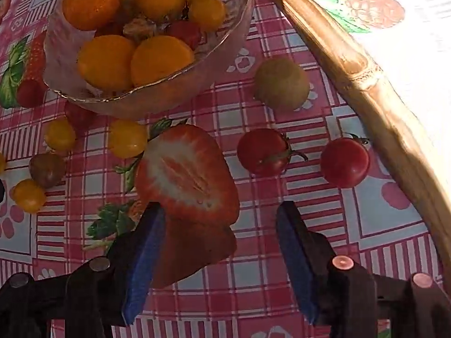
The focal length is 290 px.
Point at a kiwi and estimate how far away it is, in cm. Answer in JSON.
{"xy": [283, 84], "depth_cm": 12.6}
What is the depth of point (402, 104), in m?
0.12
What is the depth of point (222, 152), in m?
0.14
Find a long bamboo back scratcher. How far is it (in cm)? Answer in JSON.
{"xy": [356, 72], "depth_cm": 13.2}
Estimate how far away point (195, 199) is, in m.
0.13
